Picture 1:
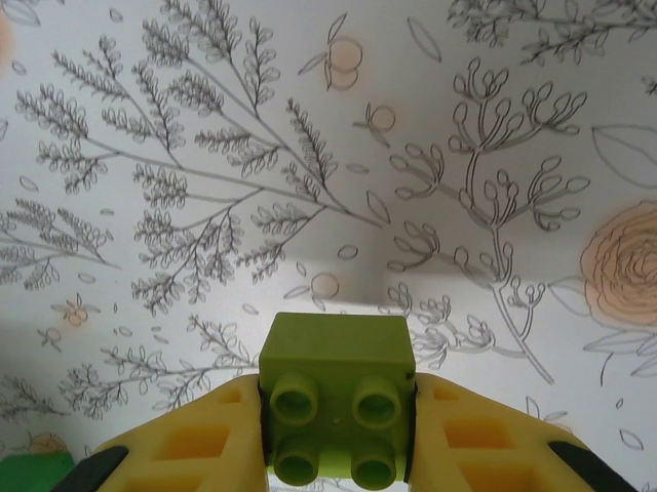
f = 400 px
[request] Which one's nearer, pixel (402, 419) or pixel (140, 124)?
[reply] The nearer one is pixel (402, 419).
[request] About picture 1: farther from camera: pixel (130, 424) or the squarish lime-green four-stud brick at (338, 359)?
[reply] My answer is pixel (130, 424).
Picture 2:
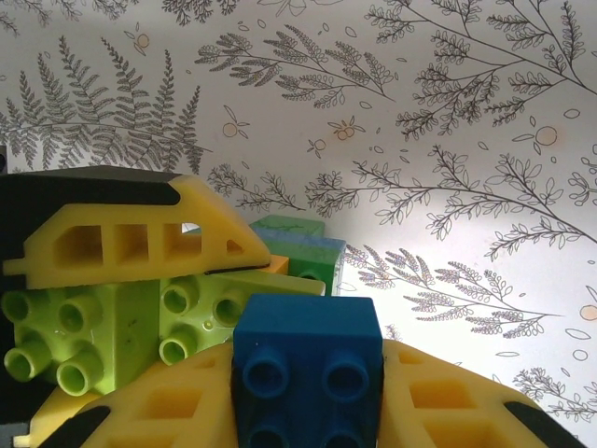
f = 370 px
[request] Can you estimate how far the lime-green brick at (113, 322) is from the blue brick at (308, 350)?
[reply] That's roughly 51mm.
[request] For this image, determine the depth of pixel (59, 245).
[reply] About 84mm.
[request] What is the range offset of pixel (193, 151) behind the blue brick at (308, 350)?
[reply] Estimated 136mm.
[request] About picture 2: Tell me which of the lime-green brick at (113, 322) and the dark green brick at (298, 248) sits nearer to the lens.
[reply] The lime-green brick, I think.
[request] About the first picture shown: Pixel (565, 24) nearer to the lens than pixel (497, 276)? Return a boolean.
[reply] true
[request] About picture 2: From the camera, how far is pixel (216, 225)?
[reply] Pixel (216, 225) sits about 102mm away.
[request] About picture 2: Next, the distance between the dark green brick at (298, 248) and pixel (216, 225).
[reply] Around 45mm, point to point.
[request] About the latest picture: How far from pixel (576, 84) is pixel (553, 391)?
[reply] Approximately 153mm.
